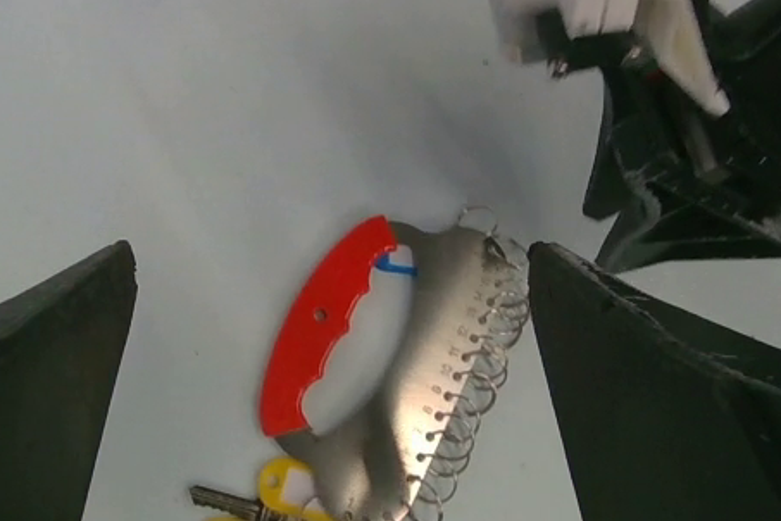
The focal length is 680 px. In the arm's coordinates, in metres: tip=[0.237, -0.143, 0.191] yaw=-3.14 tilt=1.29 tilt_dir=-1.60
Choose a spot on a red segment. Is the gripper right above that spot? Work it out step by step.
Red segment: pixel (319, 314)
Spot straight below the gripper: (297, 371)
Error right in the image ≈ 0.010 m
Error up in the image ≈ 0.027 m
Image right, in the arm's axes = (cos(yaw), sin(yaw)) = (cos(-3.14), sin(-3.14)) = (-1.000, -0.002)
Image up, in the arm's axes = (-sin(yaw), cos(yaw)) = (0.002, -1.000)
Move = error right * image right + error up * image up = 0.010 * (-1.000, -0.002) + 0.027 * (0.002, -1.000) = (-0.010, -0.027) m
Goal = tip + move = (0.237, -0.143) + (-0.010, -0.027) = (0.227, -0.170) m
Length of the move = sqrt((-0.010)^2 + (-0.027)^2) = 0.029 m
Lined up (within 0.02 m)? 0.029 >= 0.02, so no
